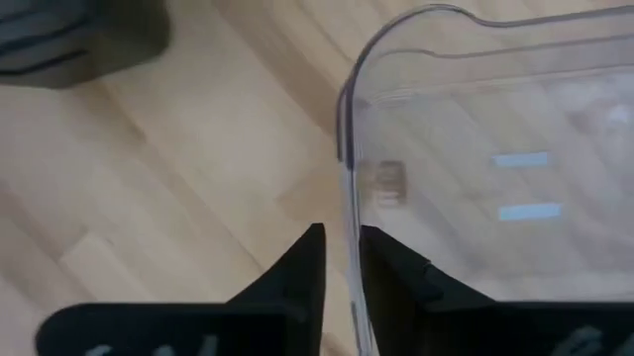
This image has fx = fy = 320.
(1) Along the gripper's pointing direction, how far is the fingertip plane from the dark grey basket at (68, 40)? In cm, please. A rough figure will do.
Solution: approx. 9cm
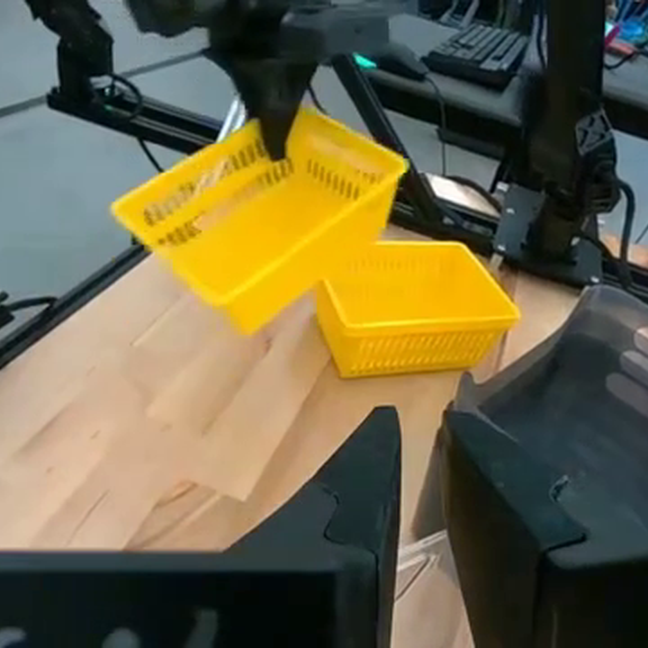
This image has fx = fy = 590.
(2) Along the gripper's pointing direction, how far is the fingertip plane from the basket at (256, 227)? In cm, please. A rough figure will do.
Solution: approx. 31cm
